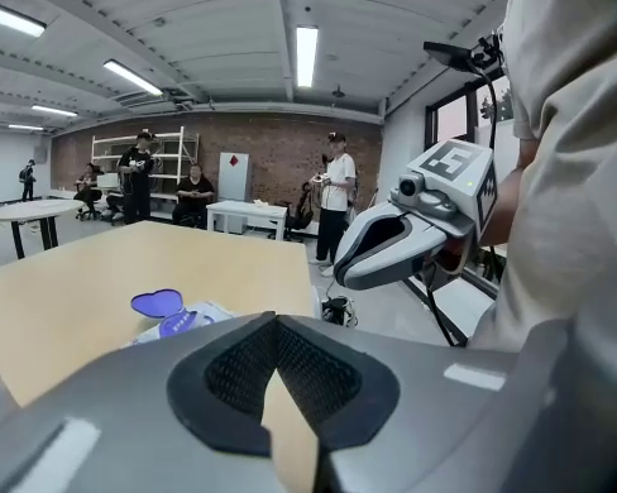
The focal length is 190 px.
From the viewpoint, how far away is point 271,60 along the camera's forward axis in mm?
2060

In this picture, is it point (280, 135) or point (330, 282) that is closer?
point (330, 282)

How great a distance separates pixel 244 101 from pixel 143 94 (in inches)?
90.52

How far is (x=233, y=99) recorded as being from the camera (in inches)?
131.63

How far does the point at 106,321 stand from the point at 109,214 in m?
4.320

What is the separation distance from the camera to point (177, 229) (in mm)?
921

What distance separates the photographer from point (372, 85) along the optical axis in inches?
103.19

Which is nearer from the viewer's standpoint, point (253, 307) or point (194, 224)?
point (253, 307)

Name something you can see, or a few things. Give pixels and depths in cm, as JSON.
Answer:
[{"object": "pack", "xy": [173, 319], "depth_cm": 29.1}]

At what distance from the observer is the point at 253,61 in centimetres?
206.4

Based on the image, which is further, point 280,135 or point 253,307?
point 280,135

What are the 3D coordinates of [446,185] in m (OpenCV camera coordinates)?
(0.134, -0.054, 0.162)

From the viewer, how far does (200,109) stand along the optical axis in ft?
10.030

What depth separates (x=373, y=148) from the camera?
381.6cm

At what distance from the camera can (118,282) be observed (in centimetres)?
39.1

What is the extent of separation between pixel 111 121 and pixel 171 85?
3.013 metres

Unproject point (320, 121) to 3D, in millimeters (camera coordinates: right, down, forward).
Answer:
(337, -2631, 3590)

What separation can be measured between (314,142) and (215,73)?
7.819 feet
